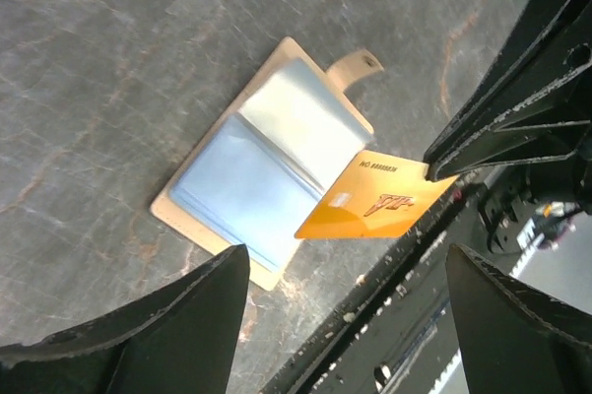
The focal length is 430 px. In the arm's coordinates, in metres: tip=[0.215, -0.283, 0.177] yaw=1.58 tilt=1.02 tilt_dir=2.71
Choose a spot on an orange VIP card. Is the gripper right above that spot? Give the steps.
Orange VIP card: at (378, 197)
Going straight down, the gripper lands at: (211, 226)
Gap right in the image: about 0.042 m
Gap up in the image: about 0.019 m
Image right, in the arm's axes = (cos(yaw), sin(yaw)) = (cos(1.58), sin(1.58)) = (-0.009, 1.000)
Image up, in the arm's axes = (-sin(yaw), cos(yaw)) = (-1.000, -0.009)
Move = gap right * image right + gap up * image up = 0.042 * (-0.009, 1.000) + 0.019 * (-1.000, -0.009) = (-0.019, 0.042) m
Goal = tip + move = (0.215, -0.283) + (-0.019, 0.042) = (0.196, -0.241) m
Length of the move = sqrt((-0.019)^2 + 0.042^2) = 0.046 m
Lined up (within 0.02 m)? 0.046 >= 0.02, so no
